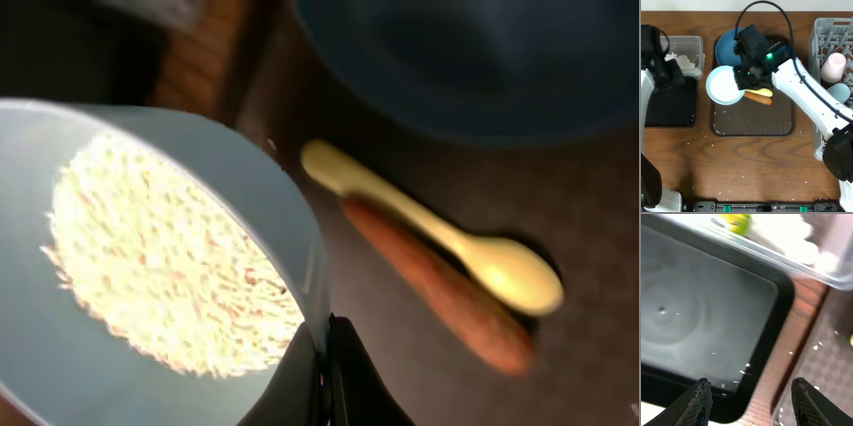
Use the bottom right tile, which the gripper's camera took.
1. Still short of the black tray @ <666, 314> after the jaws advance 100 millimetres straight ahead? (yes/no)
yes
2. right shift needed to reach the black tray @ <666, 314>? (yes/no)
no
